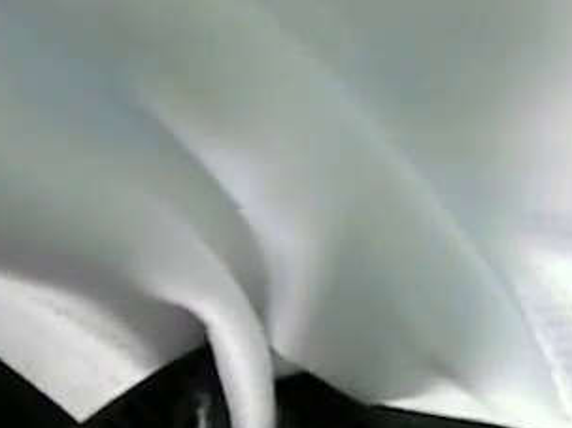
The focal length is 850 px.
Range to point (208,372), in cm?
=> 14 cm.
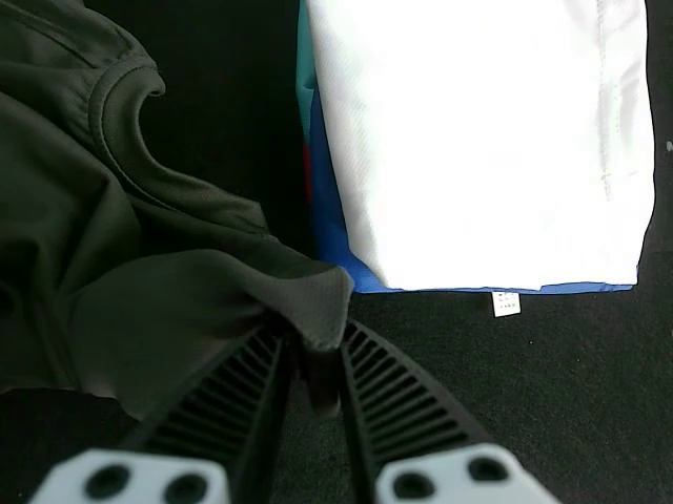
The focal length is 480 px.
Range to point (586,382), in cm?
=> 27 cm.
